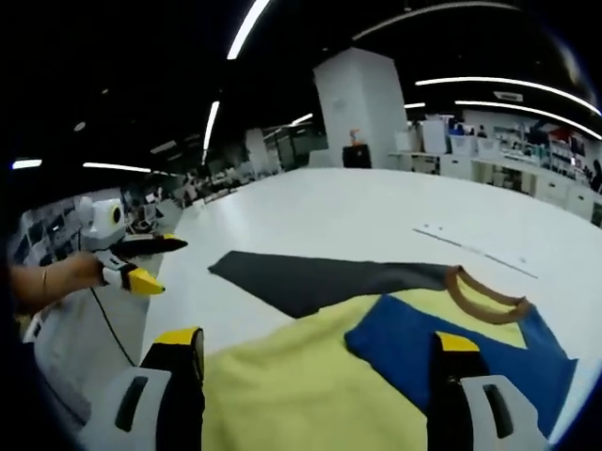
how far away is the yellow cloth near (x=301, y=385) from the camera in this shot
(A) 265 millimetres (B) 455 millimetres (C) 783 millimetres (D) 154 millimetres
(D) 154 millimetres
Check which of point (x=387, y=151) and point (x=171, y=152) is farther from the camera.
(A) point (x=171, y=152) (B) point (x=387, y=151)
(A) point (x=171, y=152)
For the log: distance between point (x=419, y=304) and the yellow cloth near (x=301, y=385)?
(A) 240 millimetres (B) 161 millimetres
(B) 161 millimetres
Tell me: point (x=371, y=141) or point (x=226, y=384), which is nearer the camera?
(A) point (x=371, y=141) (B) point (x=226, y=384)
(B) point (x=226, y=384)
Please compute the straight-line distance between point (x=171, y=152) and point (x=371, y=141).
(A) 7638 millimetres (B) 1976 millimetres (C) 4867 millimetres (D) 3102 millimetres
(C) 4867 millimetres
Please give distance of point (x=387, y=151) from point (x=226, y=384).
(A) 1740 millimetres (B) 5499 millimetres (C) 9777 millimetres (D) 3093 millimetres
(D) 3093 millimetres
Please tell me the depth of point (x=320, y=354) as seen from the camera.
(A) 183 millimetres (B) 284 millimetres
(A) 183 millimetres
